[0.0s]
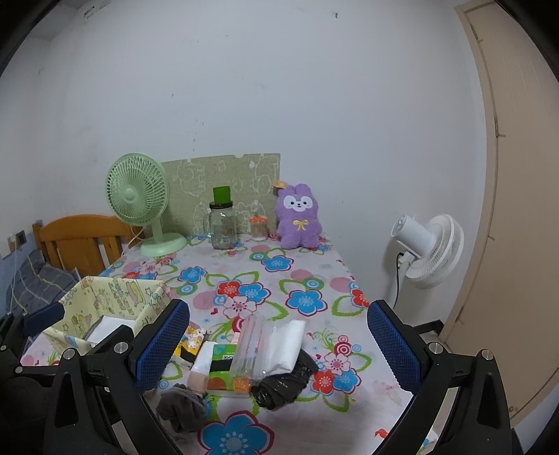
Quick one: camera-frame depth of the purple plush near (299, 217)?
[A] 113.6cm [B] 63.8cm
[B] 63.8cm
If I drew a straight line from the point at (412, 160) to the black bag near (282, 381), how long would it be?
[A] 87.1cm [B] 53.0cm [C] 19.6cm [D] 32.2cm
[A] 87.1cm
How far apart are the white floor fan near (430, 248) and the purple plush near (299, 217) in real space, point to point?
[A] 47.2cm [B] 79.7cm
[A] 47.2cm
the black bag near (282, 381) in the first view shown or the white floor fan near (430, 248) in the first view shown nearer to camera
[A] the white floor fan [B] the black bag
[B] the black bag
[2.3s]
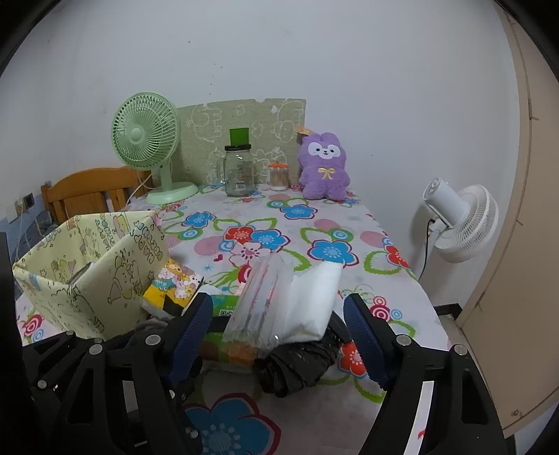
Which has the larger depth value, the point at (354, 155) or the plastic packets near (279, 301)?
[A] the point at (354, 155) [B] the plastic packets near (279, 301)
[A] the point at (354, 155)
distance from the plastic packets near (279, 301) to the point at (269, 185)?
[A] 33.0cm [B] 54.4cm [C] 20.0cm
[B] 54.4cm
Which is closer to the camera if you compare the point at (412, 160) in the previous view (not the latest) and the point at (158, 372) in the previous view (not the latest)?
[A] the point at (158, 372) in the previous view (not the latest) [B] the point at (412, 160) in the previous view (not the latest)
[A] the point at (158, 372) in the previous view (not the latest)
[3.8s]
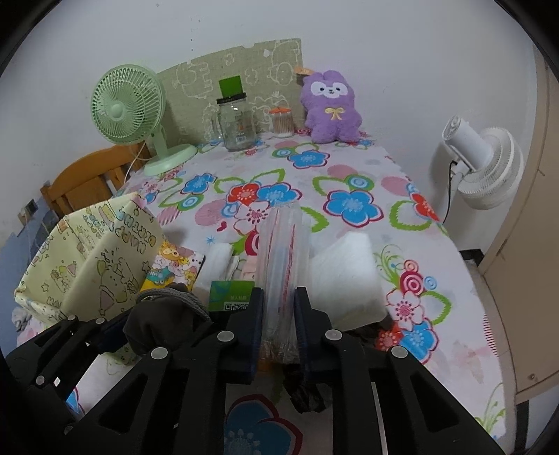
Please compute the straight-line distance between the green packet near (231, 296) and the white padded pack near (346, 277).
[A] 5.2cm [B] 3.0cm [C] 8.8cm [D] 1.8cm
[C] 8.8cm
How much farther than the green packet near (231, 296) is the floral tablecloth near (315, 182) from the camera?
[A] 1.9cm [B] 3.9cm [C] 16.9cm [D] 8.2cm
[C] 16.9cm
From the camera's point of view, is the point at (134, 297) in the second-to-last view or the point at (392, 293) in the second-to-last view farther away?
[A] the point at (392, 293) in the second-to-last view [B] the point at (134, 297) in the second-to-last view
[A] the point at (392, 293) in the second-to-last view
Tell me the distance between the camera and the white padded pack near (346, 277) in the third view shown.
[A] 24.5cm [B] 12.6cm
[B] 12.6cm
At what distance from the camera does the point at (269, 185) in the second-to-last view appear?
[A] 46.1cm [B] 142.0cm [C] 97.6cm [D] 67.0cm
[D] 67.0cm
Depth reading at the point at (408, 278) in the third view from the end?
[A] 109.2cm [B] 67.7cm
[B] 67.7cm
